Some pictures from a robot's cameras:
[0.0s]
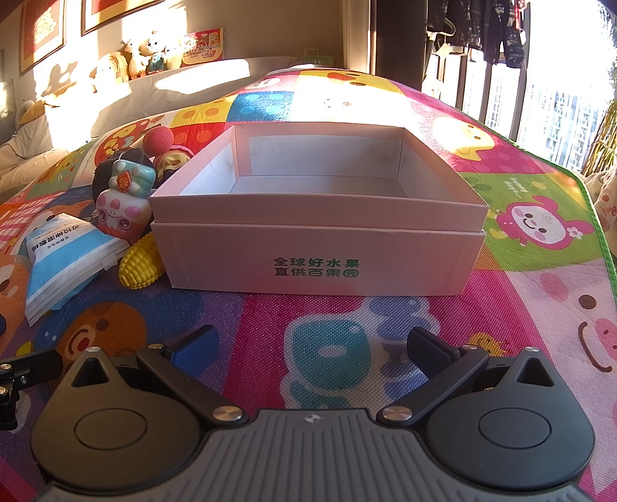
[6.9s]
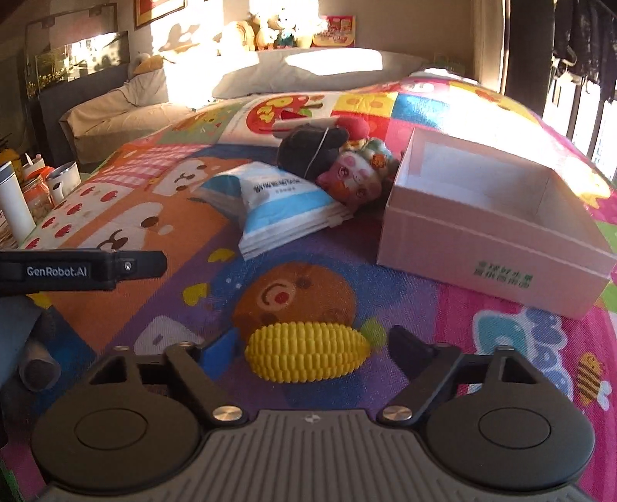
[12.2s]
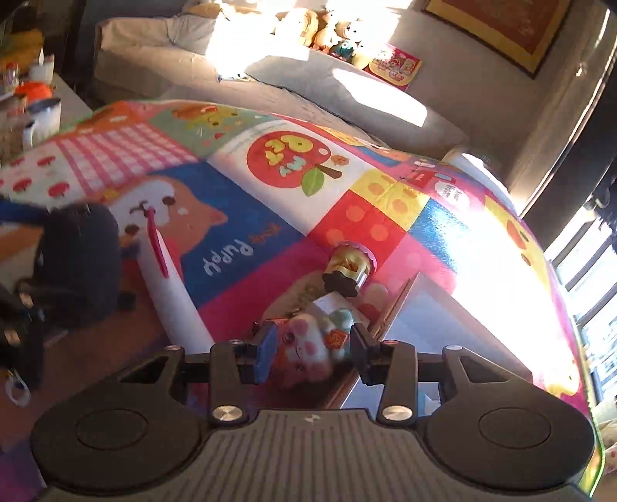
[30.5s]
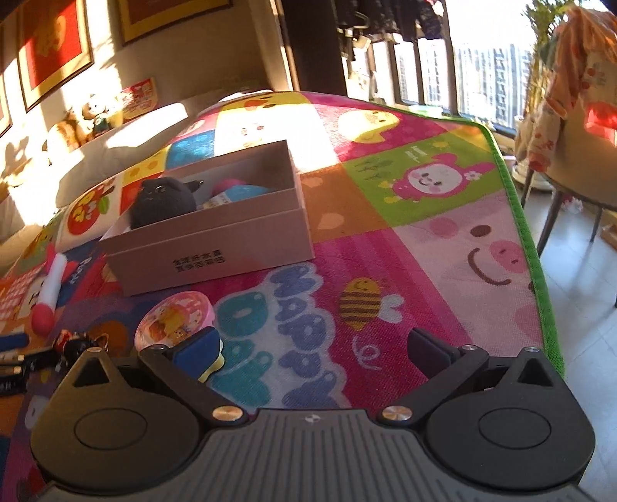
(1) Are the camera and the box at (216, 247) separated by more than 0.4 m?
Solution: No.
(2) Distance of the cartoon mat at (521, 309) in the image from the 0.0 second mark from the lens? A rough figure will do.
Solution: Approximately 0.16 m.
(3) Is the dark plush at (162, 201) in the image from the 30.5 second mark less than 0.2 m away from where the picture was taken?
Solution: No.
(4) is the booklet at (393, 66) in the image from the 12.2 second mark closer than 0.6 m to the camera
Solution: No.
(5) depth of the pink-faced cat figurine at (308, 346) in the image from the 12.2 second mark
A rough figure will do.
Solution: Approximately 0.18 m.
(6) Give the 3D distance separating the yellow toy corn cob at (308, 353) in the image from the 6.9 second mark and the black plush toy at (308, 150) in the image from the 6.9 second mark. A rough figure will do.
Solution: Approximately 0.20 m.
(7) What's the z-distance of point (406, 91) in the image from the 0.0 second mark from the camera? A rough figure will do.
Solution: Approximately 0.46 m.
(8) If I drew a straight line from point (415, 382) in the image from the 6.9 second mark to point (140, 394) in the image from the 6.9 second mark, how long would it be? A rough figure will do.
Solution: Approximately 0.07 m.
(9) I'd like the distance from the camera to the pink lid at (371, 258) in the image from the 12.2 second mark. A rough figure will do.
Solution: Approximately 0.30 m.
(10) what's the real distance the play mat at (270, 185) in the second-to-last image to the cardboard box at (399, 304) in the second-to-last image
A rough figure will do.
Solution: Approximately 0.24 m.
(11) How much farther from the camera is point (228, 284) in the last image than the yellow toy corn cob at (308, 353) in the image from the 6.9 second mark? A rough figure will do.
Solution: 0.12 m.
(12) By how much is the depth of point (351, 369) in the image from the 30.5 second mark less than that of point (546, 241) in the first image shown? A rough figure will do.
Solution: 0.06 m.
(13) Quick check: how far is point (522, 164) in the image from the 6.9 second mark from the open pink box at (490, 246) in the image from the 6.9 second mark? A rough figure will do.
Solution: Approximately 0.20 m.
